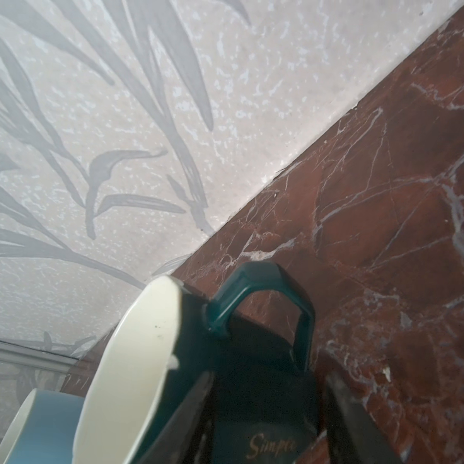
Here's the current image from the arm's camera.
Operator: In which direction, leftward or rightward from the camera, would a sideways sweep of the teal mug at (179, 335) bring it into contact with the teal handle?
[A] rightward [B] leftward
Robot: A
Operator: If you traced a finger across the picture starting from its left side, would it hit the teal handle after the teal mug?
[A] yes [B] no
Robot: A
